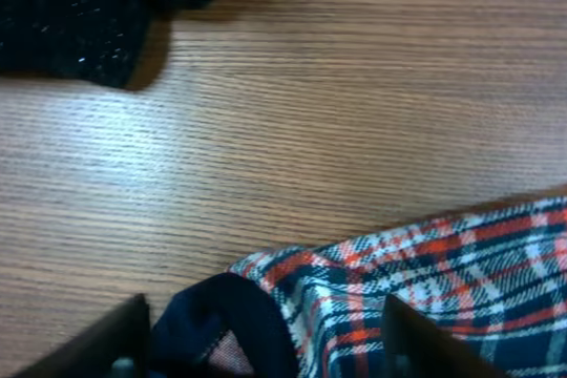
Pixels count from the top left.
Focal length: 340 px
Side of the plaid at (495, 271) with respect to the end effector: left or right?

right

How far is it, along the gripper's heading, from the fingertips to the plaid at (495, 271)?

1.5 inches

